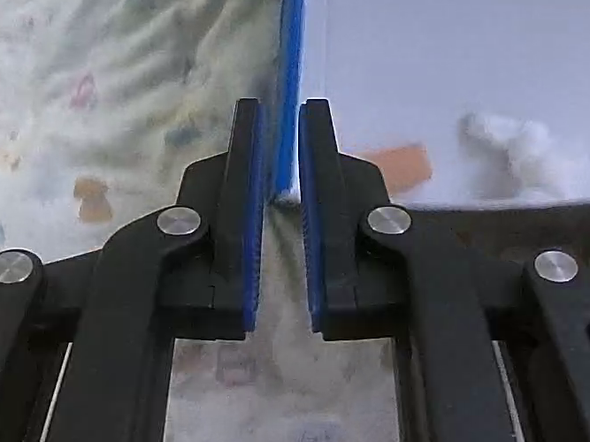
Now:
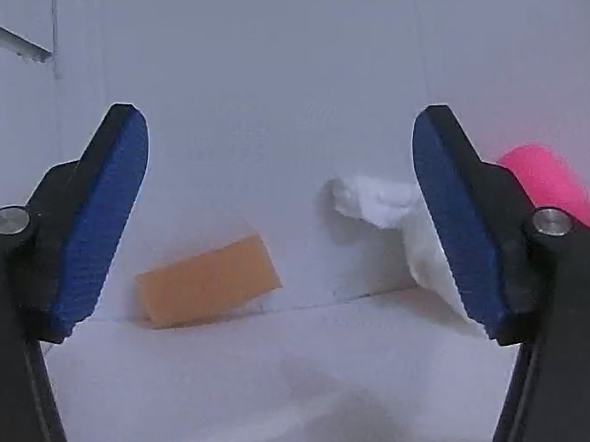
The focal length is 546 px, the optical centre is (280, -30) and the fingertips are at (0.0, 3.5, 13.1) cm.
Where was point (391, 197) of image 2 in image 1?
[503, 127]
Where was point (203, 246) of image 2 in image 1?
[384, 147]
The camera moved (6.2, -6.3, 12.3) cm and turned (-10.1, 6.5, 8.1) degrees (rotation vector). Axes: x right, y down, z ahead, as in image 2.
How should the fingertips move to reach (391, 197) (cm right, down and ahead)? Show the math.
Match in image 1: (503, 127)
Lens distortion: noticeable, but triangulation still works here
With the camera's turn undone = (503, 127) rotated by (10.1, -6.5, -8.1) degrees = (440, -3)
Disparity in y = -3 − 197 = -200 px
Pixels from centre = -3 − (-30) = 27 px
Depth = (focal length × move down − pixels from centre × move ahead) / disparity = (546 × (-6.3) − 27 × 12.3) / (-200) = (-3439.8 − 332.1) / (-200) = -3771.9 / (-200) = 18.9 cm
Right of the camera ≈ 4.2 cm
Down from the camera ≈ 8.5 cm
Offset = (right, down, depth) − fingertips = (4.2, 8.5, 18.9) − (0.0, 3.5, 13.1) = (4.2, 5.0, 5.8) cm
Would closing now pinch that exact spot? no
